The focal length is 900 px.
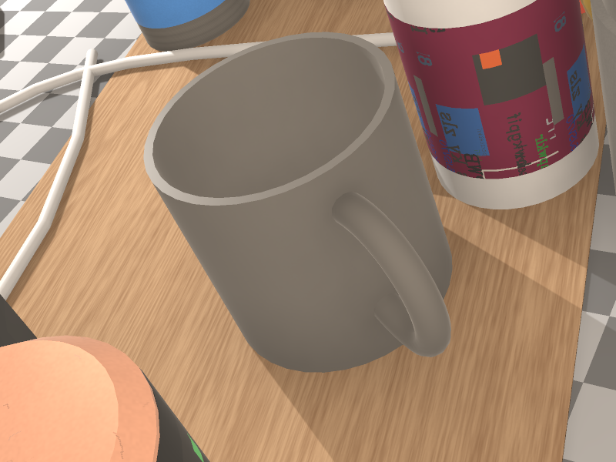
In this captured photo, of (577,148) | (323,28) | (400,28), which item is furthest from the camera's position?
(323,28)

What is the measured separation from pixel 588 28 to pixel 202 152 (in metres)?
0.180

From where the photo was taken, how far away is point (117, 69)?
48.3 centimetres

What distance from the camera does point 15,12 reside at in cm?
59.3

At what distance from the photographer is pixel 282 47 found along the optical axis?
0.298 metres

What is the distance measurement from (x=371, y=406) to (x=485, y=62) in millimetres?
112

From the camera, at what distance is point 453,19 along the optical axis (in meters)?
0.268

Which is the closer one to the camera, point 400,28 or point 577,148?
point 400,28

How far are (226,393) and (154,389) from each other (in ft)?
0.543

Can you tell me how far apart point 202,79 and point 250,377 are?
0.101 m

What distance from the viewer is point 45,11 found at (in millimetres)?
578

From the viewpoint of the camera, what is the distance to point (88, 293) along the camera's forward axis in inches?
14.25

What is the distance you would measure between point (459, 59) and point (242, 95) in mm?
75

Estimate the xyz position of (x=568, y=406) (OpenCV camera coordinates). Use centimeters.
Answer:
(7.4, 5.0, 25.7)

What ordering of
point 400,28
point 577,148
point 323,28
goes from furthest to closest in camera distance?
point 323,28
point 577,148
point 400,28

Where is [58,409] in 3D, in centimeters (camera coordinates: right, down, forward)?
(-3.7, 2.6, 13.2)

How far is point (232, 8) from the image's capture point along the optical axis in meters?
0.476

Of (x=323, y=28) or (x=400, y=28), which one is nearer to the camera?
(x=400, y=28)

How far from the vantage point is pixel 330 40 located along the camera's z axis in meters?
0.289

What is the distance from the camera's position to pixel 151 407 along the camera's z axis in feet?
0.430

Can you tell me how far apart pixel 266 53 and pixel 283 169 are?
1.91 inches

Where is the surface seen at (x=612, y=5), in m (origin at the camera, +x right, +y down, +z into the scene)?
(0.093, -0.069, 0.274)
